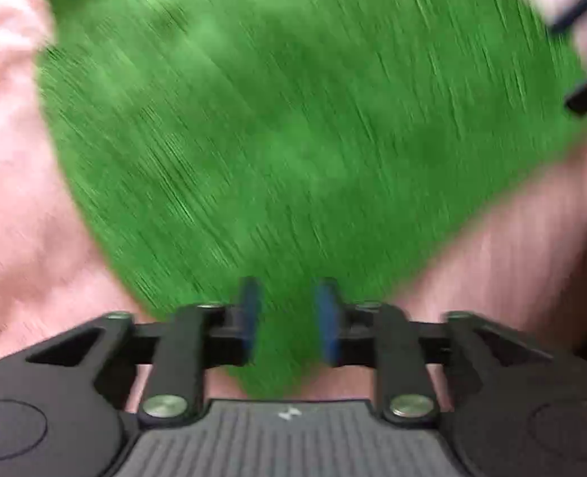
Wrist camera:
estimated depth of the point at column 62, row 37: 35 centimeters
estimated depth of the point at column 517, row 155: 24 centimeters
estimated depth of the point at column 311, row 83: 26 centimeters
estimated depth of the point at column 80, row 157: 27 centimeters
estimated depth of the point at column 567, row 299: 22 centimeters
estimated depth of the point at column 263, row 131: 25 centimeters
